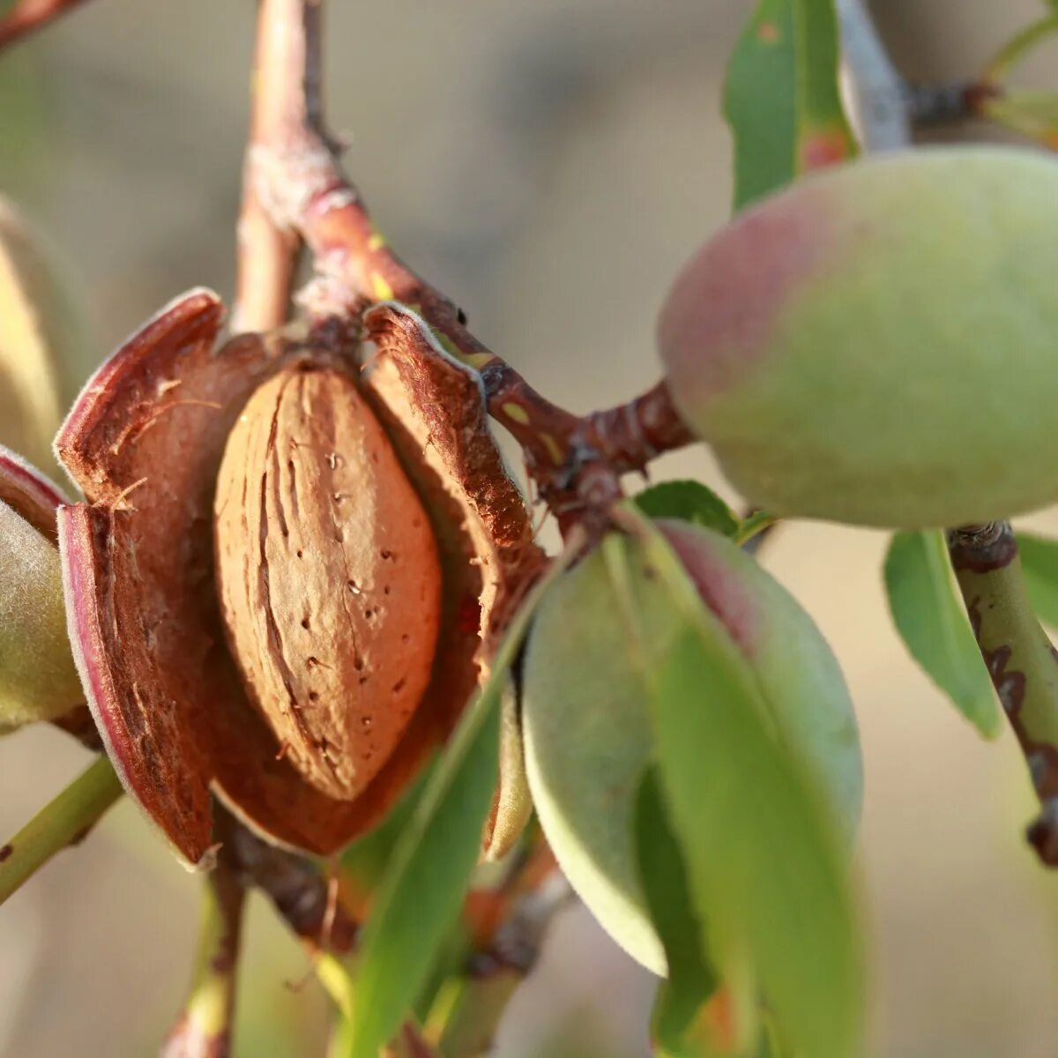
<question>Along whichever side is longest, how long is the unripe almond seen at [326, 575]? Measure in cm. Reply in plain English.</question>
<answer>around 3.3 cm</answer>
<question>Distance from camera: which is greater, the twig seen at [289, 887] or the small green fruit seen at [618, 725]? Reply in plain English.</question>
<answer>The twig is further.</answer>
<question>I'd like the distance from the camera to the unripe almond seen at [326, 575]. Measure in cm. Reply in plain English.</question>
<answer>The unripe almond seen at [326, 575] sits about 14.9 cm away.</answer>
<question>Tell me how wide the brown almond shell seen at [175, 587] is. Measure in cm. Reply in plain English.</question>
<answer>About 3.6 cm.</answer>
